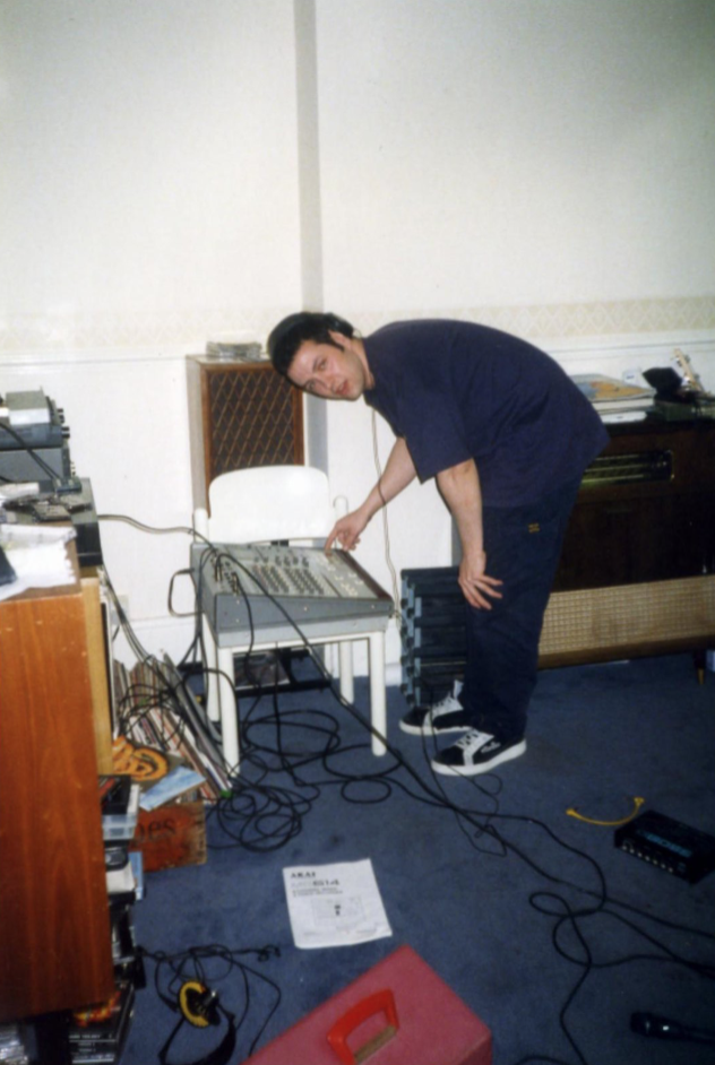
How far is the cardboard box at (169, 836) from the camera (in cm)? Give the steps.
Opposite edges: (132, 843), (206, 844)
Actual size ≈ 17.6 cm
Size in the image = √((206 − 132)² + (844 − 843)²) = 74 px
Focal length ≈ 840 px
Depth = focal length × actual size / size in the image = 840 × 17.6 / 74 = 199.8 cm
